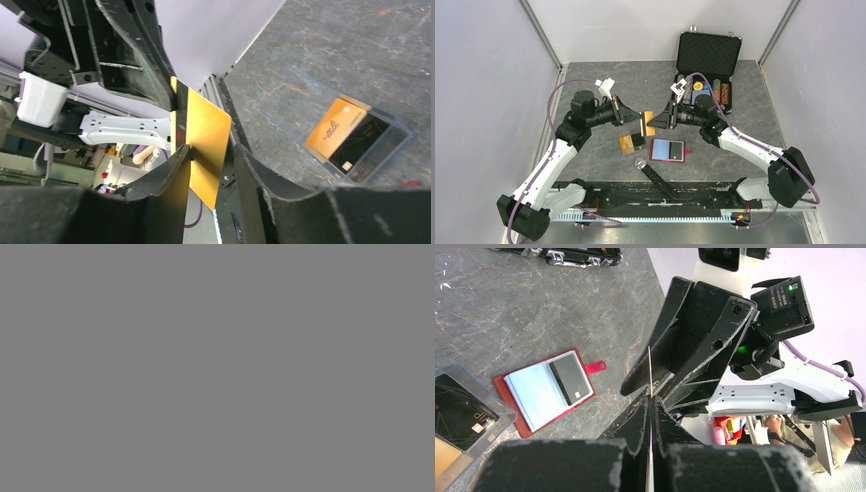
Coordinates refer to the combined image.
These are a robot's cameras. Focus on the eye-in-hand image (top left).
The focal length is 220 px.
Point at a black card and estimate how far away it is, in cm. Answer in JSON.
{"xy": [361, 148], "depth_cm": 29.4}
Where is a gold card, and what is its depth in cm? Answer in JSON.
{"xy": [206, 137], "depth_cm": 13.4}
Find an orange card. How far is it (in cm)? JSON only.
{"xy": [335, 127], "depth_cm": 33.8}
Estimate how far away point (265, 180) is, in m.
0.084
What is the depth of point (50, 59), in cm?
25.2
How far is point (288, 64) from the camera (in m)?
0.481
